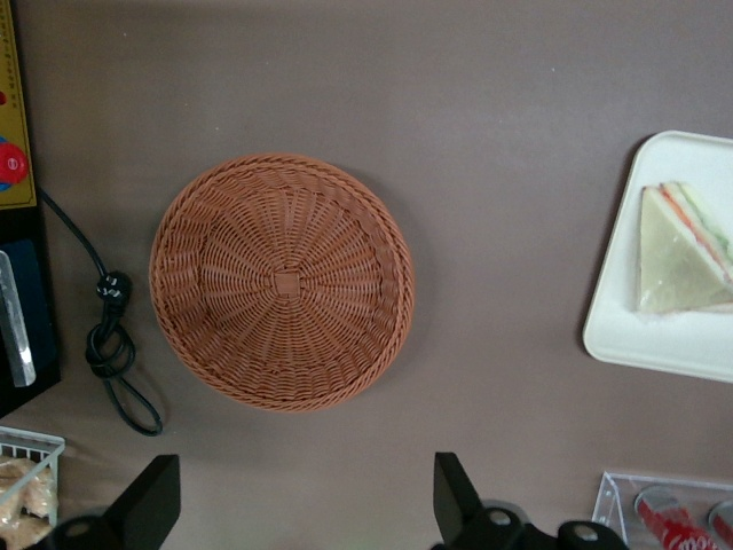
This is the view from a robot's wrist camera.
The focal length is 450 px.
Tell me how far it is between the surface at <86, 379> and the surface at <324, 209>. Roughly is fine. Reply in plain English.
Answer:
Somewhere around 40 centimeters.
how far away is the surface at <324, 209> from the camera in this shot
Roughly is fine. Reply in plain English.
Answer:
It's about 50 centimeters away.
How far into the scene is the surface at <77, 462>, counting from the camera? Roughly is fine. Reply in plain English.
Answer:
It's 62 centimeters away.
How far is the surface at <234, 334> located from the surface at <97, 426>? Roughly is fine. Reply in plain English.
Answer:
Somewhere around 25 centimeters.
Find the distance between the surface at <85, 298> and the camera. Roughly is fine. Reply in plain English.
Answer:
Roughly 56 centimeters from the viewpoint.
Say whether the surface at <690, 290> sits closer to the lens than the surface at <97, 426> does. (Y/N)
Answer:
Y
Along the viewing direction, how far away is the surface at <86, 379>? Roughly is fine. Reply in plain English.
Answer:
58 centimeters from the camera.
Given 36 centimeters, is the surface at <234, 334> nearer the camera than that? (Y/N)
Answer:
N
